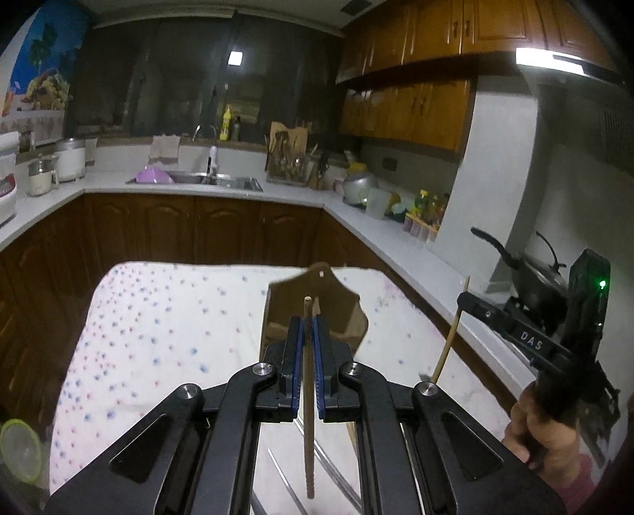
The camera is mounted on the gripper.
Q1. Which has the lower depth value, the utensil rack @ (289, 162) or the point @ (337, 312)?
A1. point @ (337, 312)

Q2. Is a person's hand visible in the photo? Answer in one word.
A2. Yes

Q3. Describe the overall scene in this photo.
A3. A kitchen with wooden cabinets and pale countertops is seen past a black gripper in the foreground. A table with a spotted white covering stands in the middle, with a brown container and some slender utensils on it. On the right, a hand holds another black device near a dark pan.

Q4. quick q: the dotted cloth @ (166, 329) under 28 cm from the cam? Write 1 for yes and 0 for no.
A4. 0

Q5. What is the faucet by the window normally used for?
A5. It is used to run water into the sink.

